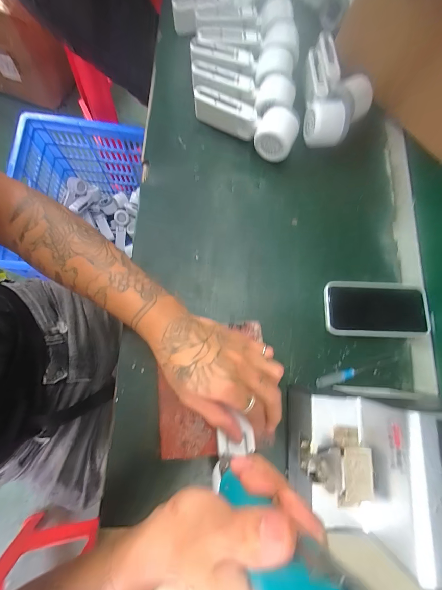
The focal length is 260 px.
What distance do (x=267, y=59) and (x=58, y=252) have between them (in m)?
0.436

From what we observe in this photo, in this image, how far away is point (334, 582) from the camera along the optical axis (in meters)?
0.110

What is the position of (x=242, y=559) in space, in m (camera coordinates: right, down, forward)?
(0.011, 0.142, 0.140)

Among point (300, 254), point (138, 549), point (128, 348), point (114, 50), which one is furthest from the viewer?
point (114, 50)

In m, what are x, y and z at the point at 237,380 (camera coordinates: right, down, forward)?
(0.016, 0.079, 0.242)

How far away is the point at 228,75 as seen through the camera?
402 mm

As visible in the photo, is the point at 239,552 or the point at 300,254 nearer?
the point at 239,552

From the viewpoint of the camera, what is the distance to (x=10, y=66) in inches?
42.39

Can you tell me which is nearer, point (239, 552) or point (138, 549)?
point (239, 552)

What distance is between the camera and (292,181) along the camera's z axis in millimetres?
408

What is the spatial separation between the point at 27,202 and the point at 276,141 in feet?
1.093

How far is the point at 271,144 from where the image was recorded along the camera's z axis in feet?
1.276

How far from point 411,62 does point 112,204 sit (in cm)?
99.1

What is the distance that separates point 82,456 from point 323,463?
0.385m

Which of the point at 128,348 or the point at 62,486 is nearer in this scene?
the point at 128,348

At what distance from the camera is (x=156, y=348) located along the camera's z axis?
0.267 m

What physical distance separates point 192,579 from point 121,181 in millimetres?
1147

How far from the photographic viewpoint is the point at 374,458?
0.256m

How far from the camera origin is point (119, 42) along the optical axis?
0.596 metres

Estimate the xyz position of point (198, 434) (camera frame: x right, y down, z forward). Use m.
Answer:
(-0.026, 0.158, 0.295)

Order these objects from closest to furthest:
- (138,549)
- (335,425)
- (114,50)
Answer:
(138,549) → (335,425) → (114,50)

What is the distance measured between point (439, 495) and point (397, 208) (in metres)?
0.377

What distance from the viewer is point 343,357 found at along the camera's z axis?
368 millimetres
